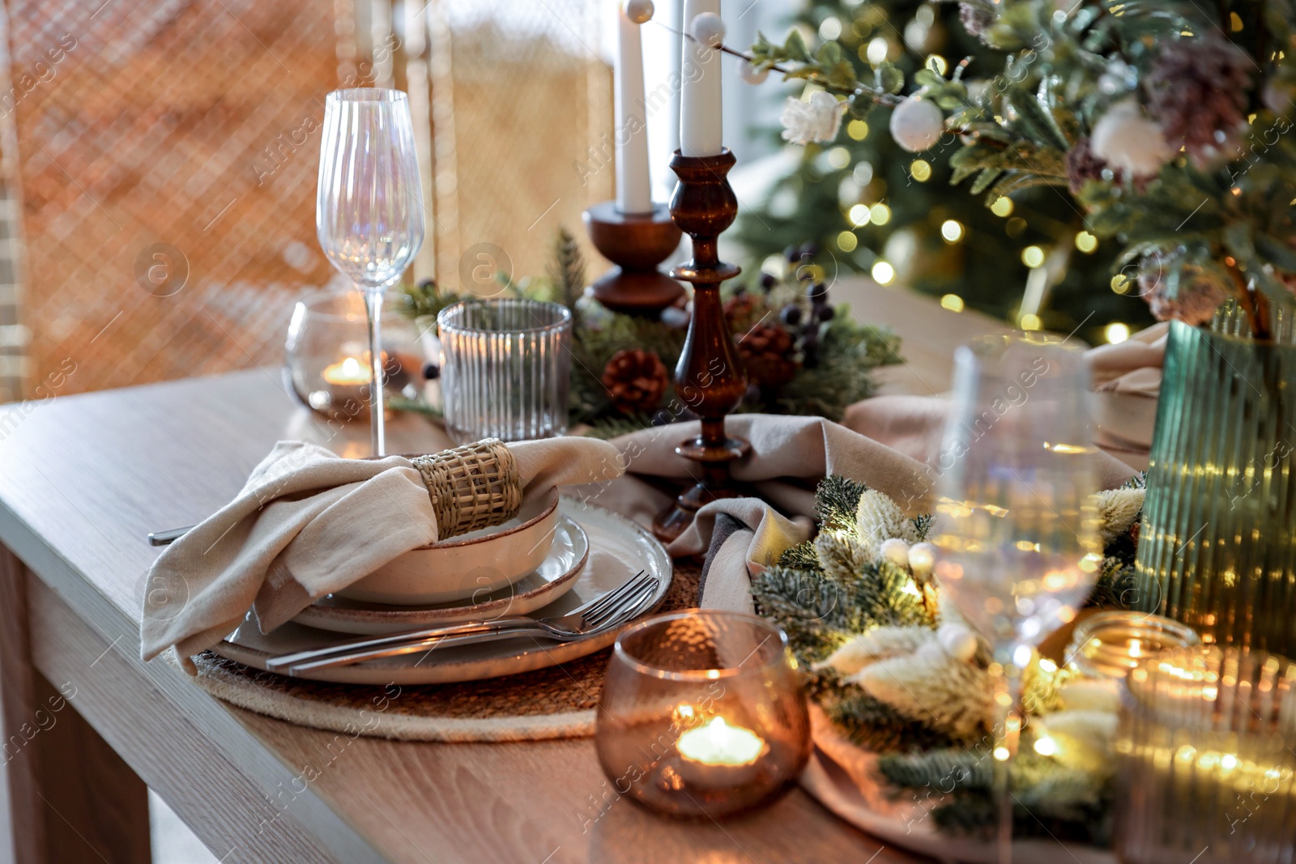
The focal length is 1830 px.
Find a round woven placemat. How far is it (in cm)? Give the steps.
Location: (437, 705)
Endpoints: (200, 686), (693, 604)
Size in the image = sqrt((693 - 200)^2 + (686 - 604)^2) = 500 px
Real size: about 26.7 cm
Distance from the camera = focal length * real size / size in the image = 1830 * 26.7 / 500 = 97.7 cm
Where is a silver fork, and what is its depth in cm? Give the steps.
Location: (479, 632)
Endpoints: (266, 667), (651, 593)
Size in the image = sqrt((651 - 266)^2 + (667 - 593)^2) = 392 px
Real size: about 21.3 cm
Distance from the camera = focal length * real size / size in the image = 1830 * 21.3 / 392 = 99.4 cm
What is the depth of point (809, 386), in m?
1.39
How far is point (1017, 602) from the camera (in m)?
0.80
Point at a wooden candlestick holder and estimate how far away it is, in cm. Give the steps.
Location: (708, 336)
Endpoints: (673, 538), (708, 157)
Size in the image = sqrt((708 - 673)^2 + (538 - 157)^2) = 383 px
Real size: about 24.2 cm
Distance from the camera = focal length * real size / size in the image = 1830 * 24.2 / 383 = 115.6 cm
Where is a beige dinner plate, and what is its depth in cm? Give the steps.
Location: (489, 657)
Endpoints: (213, 649), (671, 568)
Size in the image = sqrt((671 - 213)^2 + (649 - 568)^2) = 465 px
Real size: about 25.6 cm
Distance from the camera = focal length * real size / size in the image = 1830 * 25.6 / 465 = 100.7 cm
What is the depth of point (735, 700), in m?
0.85
